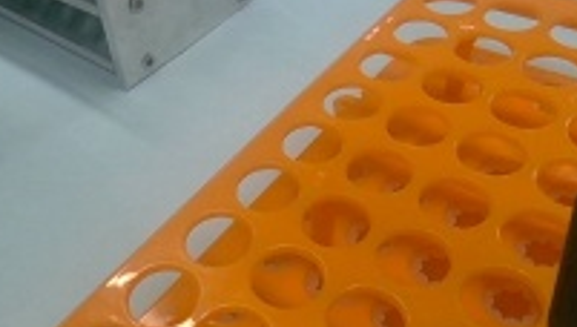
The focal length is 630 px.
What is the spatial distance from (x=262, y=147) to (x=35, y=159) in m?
0.126

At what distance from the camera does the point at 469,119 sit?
0.195m

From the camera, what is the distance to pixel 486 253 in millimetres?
161

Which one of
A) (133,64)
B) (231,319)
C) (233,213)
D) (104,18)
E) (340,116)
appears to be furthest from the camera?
(133,64)

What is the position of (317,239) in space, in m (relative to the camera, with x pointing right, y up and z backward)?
(0.007, -0.021, -0.173)

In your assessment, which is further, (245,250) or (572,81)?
(572,81)

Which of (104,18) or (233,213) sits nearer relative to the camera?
(233,213)

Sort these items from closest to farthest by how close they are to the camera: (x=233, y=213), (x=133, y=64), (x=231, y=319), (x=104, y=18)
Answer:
(x=231, y=319), (x=233, y=213), (x=104, y=18), (x=133, y=64)

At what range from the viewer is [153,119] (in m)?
0.281

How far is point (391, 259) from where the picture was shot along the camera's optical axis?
0.164 m

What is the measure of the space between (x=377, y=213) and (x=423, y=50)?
7.6 centimetres

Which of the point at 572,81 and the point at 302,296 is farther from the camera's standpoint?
the point at 572,81

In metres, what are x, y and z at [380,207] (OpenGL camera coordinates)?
(0.024, -0.012, -0.172)

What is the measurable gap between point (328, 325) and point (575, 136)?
3.80 inches

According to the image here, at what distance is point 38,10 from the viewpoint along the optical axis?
1.042ft

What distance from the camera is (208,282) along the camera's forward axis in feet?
0.509

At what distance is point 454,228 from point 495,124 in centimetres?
4.2

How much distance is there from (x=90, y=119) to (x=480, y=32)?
16.7 centimetres

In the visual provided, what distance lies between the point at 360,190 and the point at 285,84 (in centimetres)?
12.8

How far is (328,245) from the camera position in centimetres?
17.3

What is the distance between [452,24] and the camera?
23.2cm

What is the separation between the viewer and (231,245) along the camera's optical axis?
172 mm

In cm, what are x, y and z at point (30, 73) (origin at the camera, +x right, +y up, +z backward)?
(-13.3, 4.7, -31.2)
